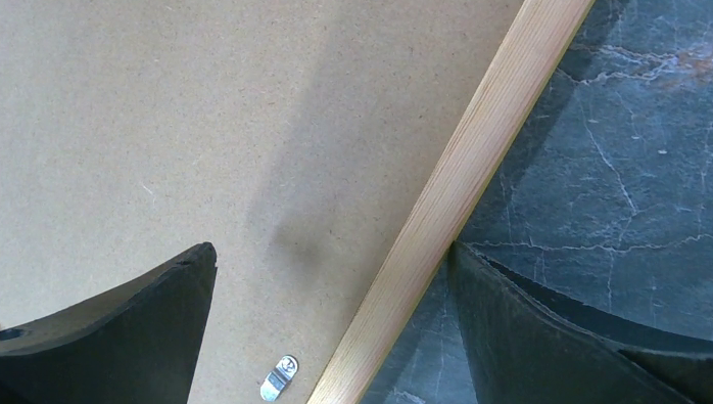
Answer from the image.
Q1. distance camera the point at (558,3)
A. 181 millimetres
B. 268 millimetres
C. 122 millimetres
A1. C.

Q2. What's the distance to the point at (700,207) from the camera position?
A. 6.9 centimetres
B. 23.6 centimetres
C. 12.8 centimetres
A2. C.

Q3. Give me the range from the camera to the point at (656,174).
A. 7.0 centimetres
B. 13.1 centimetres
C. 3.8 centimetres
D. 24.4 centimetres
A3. B.

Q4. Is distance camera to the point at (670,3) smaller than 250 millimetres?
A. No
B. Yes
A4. B.

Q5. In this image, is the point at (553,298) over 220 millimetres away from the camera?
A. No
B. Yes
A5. A.

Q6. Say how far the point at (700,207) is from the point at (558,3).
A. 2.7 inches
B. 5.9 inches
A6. A.

